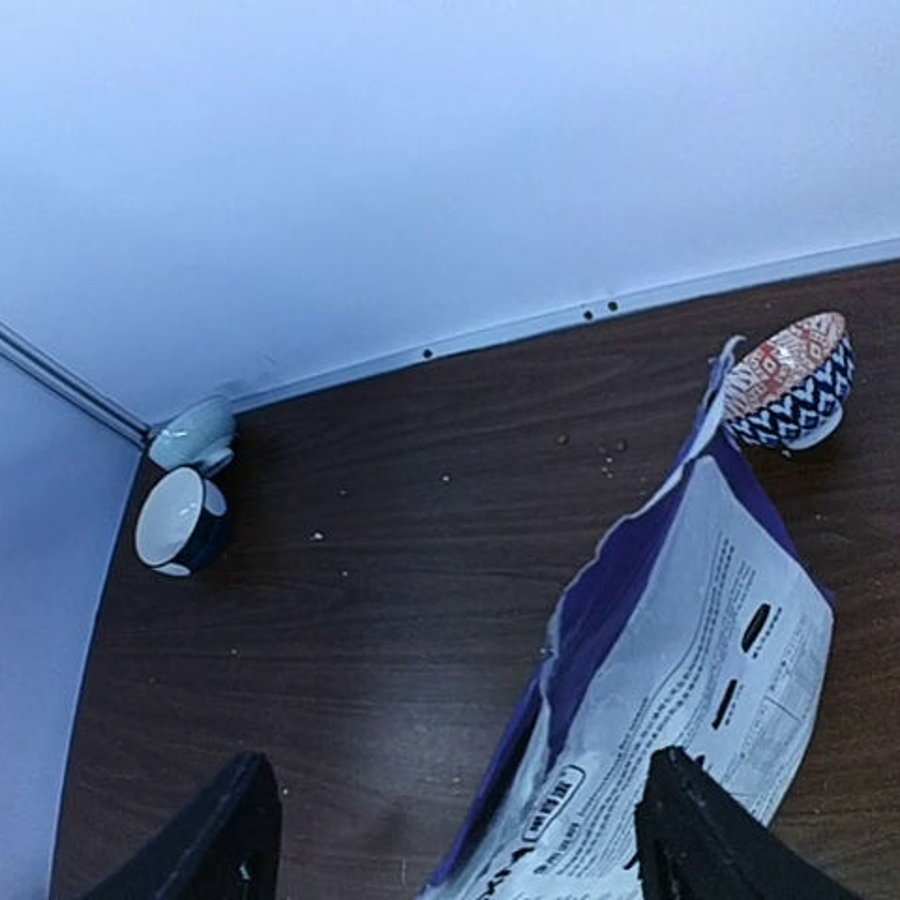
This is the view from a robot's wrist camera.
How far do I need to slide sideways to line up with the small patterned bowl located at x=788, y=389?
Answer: 20.1 cm right.
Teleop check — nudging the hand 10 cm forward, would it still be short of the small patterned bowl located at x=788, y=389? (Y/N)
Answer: Y.
